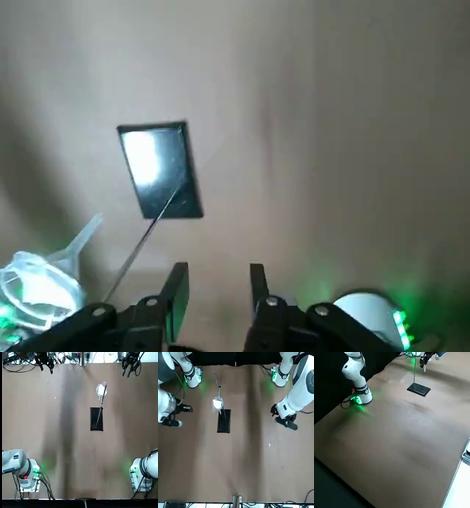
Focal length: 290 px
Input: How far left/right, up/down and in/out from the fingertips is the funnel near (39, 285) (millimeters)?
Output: 161 left; 48 down; 81 forward
